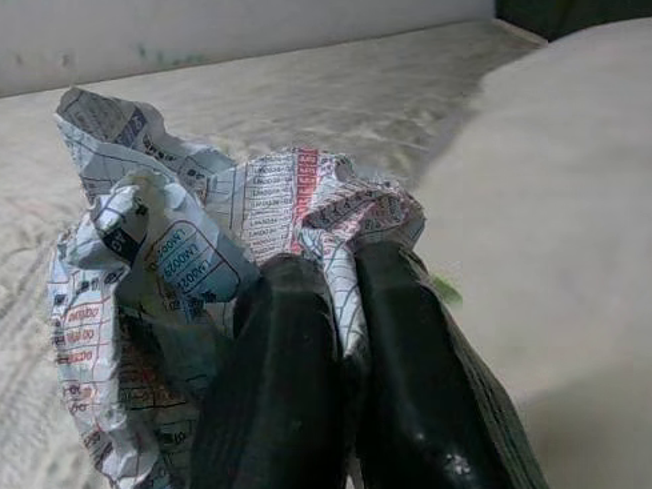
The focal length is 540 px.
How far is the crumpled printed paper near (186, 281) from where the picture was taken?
approx. 0.085 m

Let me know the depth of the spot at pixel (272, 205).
approx. 0.106 m

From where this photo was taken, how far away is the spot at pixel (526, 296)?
approx. 0.216 m

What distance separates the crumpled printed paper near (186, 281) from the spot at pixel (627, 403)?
approx. 0.155 m

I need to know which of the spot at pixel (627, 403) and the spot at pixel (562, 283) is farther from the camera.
the spot at pixel (562, 283)

